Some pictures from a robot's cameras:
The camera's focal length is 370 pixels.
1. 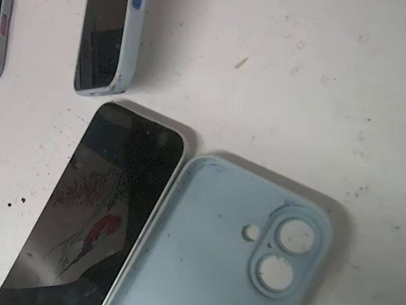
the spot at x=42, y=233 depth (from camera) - 22.1 centimetres
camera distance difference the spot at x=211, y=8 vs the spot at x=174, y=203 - 3.8 centimetres
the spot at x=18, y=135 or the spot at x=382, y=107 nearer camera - The spot at x=382, y=107
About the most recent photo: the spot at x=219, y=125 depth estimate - 21.7 centimetres
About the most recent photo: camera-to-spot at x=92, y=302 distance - 19.6 centimetres
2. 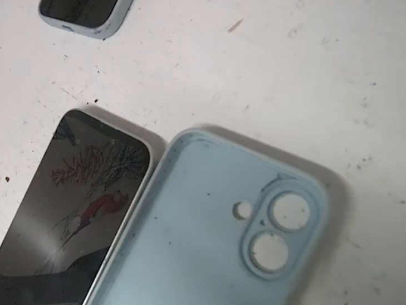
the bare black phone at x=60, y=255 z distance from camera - 19.3 centimetres
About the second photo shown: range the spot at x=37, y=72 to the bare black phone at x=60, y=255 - 12.6 centimetres
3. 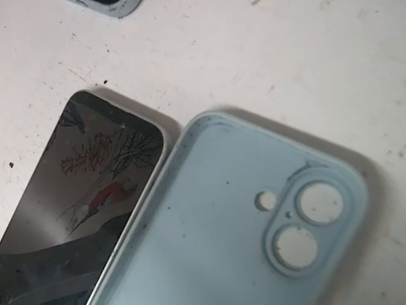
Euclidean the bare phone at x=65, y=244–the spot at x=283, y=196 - 10.6 centimetres
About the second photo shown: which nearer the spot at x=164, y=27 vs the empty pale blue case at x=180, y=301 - The empty pale blue case at x=180, y=301
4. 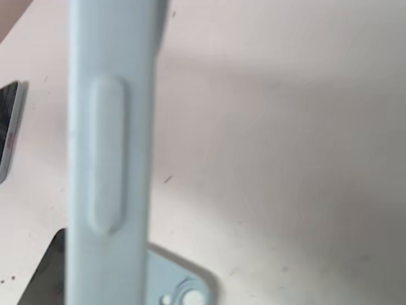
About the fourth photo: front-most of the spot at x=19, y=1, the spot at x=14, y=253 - The spot at x=14, y=253
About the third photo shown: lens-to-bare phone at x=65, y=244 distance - 18.2 centimetres
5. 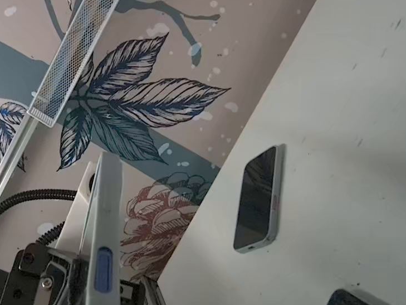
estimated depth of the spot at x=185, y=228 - 82.2 centimetres
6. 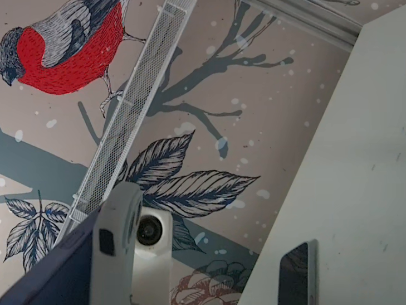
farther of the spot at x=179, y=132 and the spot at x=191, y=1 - The spot at x=179, y=132
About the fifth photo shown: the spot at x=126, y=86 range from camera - 74.1 centimetres
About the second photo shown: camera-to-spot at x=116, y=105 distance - 21.7 centimetres
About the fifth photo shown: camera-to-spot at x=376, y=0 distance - 59.7 centimetres
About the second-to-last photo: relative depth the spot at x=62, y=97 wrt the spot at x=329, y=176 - 15.2 centimetres
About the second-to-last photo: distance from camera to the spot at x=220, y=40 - 78.4 centimetres
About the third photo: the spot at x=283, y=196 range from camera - 16.1 centimetres
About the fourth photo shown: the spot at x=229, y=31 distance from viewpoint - 36.7 centimetres
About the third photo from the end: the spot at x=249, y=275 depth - 24.9 centimetres
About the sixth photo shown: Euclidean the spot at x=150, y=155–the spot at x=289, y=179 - 29.3 centimetres
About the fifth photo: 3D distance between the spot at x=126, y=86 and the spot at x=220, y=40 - 20.4 centimetres
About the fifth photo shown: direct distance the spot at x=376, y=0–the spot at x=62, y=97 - 49.0 centimetres
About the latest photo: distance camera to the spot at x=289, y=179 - 86.8 centimetres
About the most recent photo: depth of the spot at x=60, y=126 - 76.3 centimetres
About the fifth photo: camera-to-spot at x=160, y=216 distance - 80.2 centimetres
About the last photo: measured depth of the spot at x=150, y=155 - 80.8 centimetres
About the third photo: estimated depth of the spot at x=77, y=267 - 17.6 centimetres
